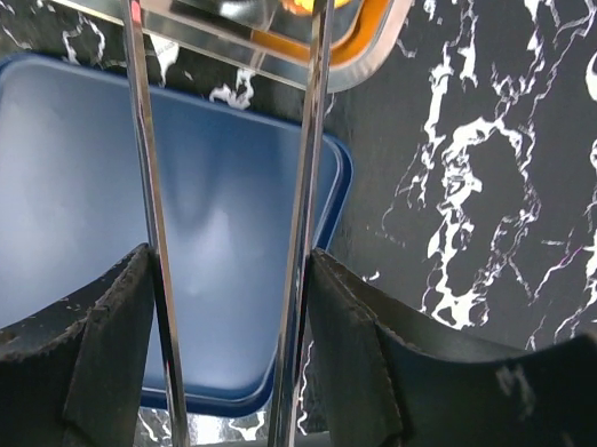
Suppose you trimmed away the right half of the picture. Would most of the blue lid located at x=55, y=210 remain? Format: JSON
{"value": "yes"}
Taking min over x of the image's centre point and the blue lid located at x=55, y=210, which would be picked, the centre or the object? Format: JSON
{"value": "the object"}
